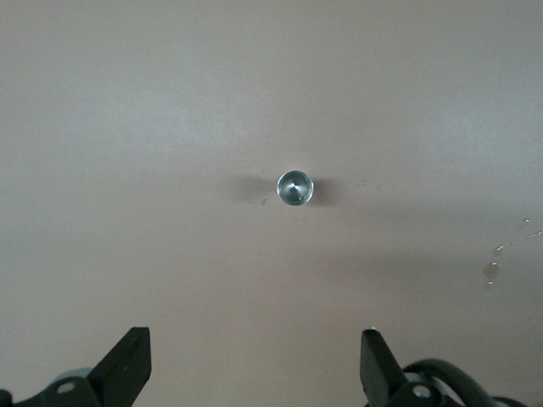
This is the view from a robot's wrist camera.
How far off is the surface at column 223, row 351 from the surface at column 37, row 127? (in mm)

501 millimeters

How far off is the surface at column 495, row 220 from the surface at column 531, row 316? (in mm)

186 millimeters

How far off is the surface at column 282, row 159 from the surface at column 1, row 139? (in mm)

478 millimeters

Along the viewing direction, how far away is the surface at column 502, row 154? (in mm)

572 millimeters.

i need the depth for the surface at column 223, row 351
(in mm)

The depth is 640 millimeters.

